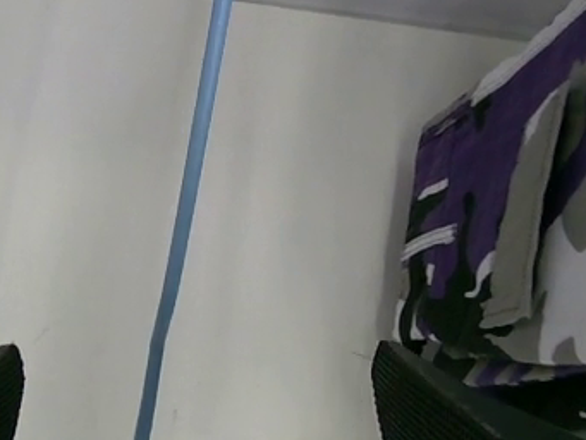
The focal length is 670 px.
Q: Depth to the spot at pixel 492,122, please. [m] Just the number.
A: 0.45
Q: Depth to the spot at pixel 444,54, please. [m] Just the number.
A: 0.64
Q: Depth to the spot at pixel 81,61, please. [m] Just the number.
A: 0.58
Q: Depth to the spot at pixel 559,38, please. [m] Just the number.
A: 0.40
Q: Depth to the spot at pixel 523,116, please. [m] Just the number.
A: 0.41
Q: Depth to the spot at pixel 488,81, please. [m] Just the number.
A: 0.47
